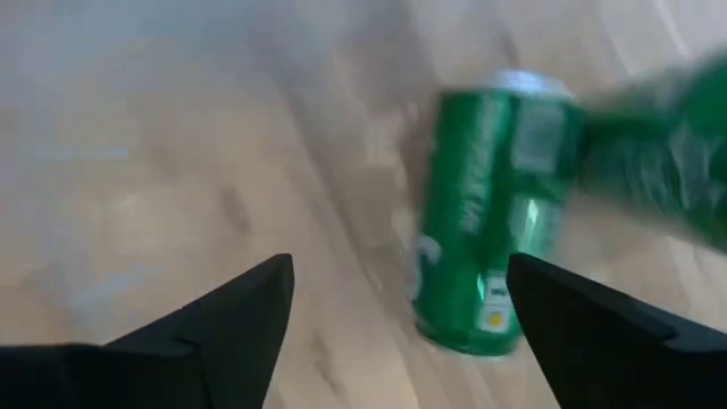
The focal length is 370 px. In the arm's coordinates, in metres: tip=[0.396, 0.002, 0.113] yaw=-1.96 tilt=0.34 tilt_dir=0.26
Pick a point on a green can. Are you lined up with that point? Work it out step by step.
Green can: at (508, 123)
Spot straight below the gripper: (420, 237)
Offset right in the image ≈ 0.034 m
Offset up in the image ≈ 0.047 m
Image right, in the arm's axes = (cos(yaw), sin(yaw)) = (cos(-1.96), sin(-1.96)) = (-0.379, -0.925)
Image up, in the arm's axes = (-sin(yaw), cos(yaw)) = (0.925, -0.379)
Move = offset right × image right + offset up × image up = 0.034 × (-0.379, -0.925) + 0.047 × (0.925, -0.379) = (0.031, -0.049) m
New position = tip + move = (0.396, 0.002) + (0.031, -0.049) = (0.427, -0.047) m
Length of the move = √(0.031² + (-0.049)²) = 0.058 m
Lined up (within 0.02 m)? 0.058 ≥ 0.02, so no
